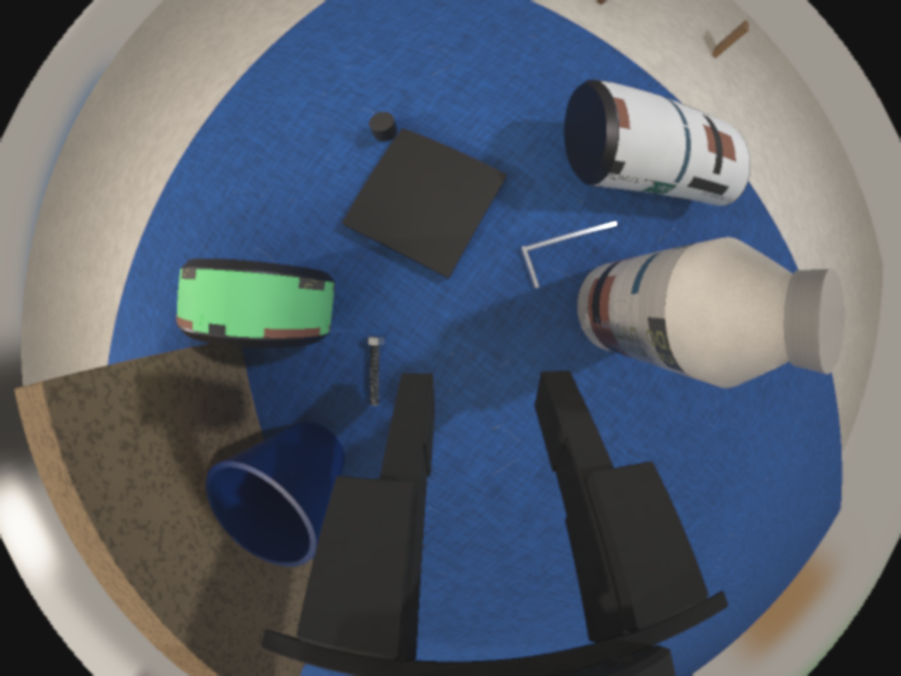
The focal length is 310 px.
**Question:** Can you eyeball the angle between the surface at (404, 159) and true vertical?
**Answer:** ~90 deg.

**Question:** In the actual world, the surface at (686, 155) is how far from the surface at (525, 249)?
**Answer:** ~11.5 centimetres.

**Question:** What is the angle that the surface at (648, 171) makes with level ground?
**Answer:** ~63 deg.

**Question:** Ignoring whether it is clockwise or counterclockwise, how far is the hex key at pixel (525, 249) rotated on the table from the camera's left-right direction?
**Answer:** ~19 deg.

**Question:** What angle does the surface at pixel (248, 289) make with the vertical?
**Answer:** ~57 deg.

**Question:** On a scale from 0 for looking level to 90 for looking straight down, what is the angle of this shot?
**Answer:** ~84 deg.

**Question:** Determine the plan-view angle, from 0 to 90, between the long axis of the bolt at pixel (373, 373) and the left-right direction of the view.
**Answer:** ~87 deg.

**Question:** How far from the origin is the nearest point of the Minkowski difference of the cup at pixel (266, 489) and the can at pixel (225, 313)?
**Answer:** ~5.3 centimetres.

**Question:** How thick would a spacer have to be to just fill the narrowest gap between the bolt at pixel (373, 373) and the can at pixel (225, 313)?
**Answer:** ~2.4 centimetres.

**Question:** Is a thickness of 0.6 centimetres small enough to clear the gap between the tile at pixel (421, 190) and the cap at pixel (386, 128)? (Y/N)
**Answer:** N.

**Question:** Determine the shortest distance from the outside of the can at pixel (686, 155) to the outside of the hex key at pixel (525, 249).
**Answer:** ~2.3 centimetres.

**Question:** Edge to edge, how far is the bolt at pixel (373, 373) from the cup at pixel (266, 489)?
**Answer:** ~3.7 centimetres.

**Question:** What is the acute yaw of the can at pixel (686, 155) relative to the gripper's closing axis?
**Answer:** ~4 deg.

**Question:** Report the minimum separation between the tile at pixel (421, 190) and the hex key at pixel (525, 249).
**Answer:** ~2.8 centimetres.

